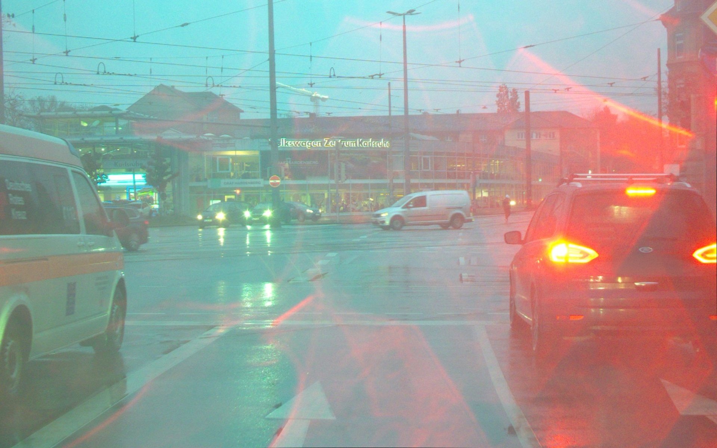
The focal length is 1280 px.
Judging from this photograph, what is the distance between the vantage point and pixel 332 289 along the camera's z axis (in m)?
67.6

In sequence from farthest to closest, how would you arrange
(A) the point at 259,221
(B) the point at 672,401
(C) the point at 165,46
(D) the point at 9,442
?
(A) the point at 259,221, (C) the point at 165,46, (B) the point at 672,401, (D) the point at 9,442

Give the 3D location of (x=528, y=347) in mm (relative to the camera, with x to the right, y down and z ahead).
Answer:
(1598, 1182, 11877)

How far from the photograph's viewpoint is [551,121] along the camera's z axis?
2031 centimetres

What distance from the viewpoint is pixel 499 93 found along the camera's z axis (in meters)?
20.3

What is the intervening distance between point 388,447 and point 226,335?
6796 mm

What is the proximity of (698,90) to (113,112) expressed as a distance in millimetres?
9037

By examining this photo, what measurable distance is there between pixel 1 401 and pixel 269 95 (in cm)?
5947

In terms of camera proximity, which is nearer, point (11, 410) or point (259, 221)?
point (11, 410)

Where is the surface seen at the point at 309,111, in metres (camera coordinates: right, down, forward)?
(-2.47, -5.66, 67.45)

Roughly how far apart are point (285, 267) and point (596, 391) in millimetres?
56207

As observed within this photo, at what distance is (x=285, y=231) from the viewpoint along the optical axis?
222 ft

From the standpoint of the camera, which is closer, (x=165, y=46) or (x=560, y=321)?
(x=560, y=321)

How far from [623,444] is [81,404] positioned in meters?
5.14

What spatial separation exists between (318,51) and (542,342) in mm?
56407

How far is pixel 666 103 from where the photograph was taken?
65.6ft

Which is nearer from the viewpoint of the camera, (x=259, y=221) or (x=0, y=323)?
(x=0, y=323)

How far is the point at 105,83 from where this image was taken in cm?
1969

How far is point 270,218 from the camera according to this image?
67.6 metres

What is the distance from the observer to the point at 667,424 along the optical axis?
456 inches

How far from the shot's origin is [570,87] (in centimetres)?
2020

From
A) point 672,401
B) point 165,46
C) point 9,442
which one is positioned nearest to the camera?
point 9,442

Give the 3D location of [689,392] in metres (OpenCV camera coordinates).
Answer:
(2.97, 1.54, 11.42)
